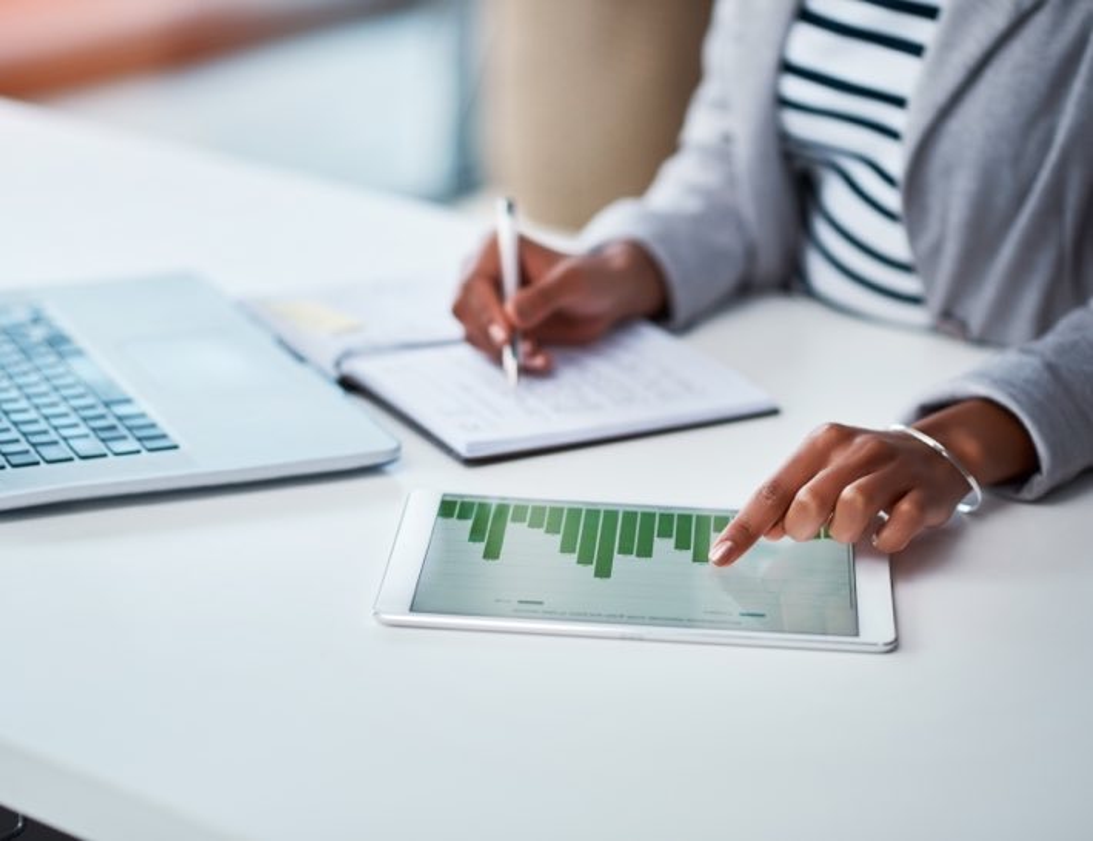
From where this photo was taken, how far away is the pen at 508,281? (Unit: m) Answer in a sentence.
The distance between the lens and the pen at 508,281 is 1.371 m.
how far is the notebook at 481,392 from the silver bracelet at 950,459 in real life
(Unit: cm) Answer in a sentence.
From the silver bracelet at 950,459 to the notebook at 481,392 it is 25.7 cm.
